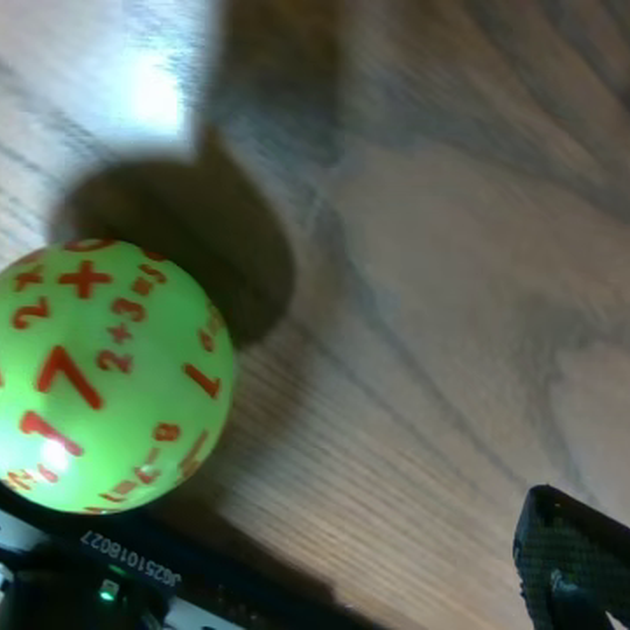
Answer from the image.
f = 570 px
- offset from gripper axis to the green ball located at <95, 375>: Left 0.028 m / up 0.011 m
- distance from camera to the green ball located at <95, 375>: 0.115 m
